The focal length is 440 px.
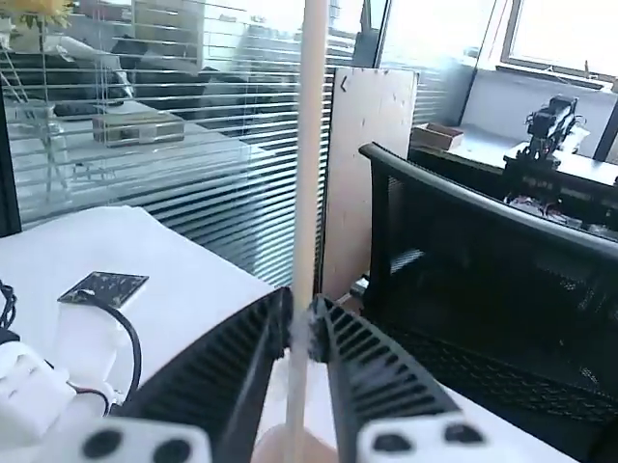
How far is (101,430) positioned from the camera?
7.4 centimetres

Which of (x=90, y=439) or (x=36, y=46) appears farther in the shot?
(x=36, y=46)

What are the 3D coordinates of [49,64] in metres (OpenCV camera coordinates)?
(-0.450, -0.286, 0.780)

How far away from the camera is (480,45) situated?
86.91 inches

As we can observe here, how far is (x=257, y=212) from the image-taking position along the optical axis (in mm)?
1289

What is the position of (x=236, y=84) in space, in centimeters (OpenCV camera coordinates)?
(-17.1, -35.6, 111.1)

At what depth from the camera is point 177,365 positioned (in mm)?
95

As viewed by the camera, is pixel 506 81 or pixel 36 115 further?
pixel 506 81

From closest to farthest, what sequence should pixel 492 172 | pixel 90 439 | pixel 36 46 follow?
pixel 90 439
pixel 36 46
pixel 492 172

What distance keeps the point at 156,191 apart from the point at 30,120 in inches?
11.69

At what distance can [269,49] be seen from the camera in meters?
1.165

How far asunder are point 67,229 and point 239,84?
1.976 ft

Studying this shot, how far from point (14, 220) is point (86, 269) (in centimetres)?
24.5

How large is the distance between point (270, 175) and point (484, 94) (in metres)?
1.540

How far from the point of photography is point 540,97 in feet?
6.979

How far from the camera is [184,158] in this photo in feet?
3.450

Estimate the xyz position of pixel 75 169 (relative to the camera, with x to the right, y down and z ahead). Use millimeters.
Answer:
(-449, -110, 868)

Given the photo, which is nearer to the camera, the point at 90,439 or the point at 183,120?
the point at 90,439

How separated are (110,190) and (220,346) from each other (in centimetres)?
92.2

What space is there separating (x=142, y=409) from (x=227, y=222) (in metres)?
1.137

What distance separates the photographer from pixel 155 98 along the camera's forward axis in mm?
957

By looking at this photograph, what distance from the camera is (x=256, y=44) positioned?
1127mm

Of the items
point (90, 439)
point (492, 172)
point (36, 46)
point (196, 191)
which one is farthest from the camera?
point (492, 172)
